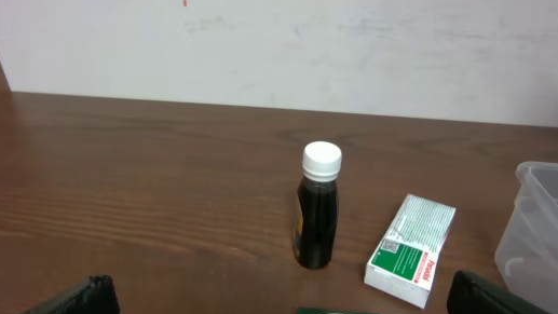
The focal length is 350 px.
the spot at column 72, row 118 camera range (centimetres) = 57
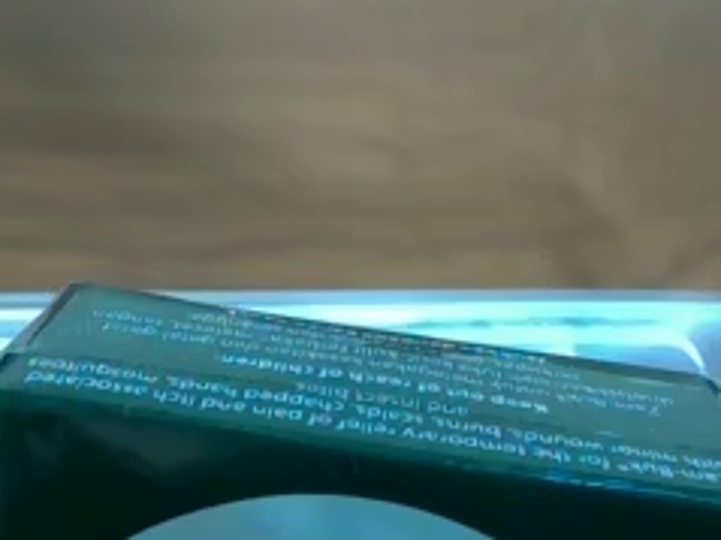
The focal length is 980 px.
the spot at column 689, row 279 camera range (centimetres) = 45
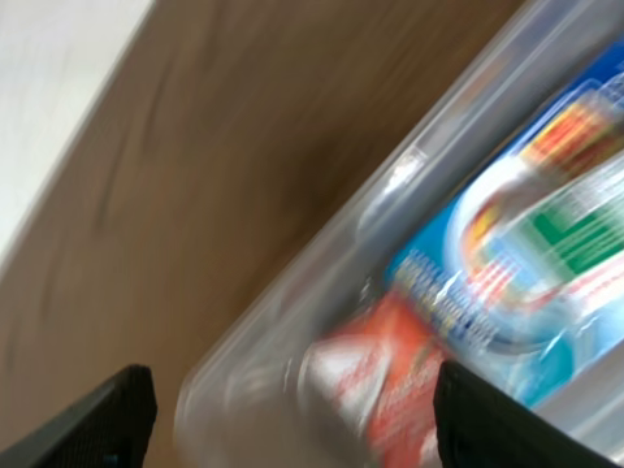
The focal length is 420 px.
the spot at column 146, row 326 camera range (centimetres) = 36
